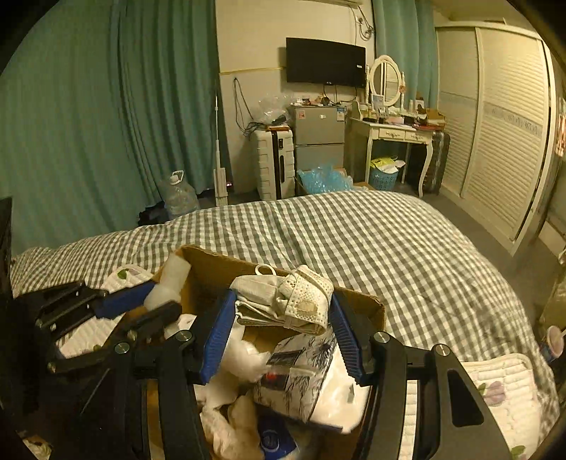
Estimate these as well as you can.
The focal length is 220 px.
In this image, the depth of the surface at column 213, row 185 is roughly 2.022m.
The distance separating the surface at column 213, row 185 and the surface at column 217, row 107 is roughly 0.757m.
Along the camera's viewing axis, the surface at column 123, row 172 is 1.438m out.
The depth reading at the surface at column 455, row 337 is 0.218m.
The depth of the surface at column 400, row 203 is 0.477m.
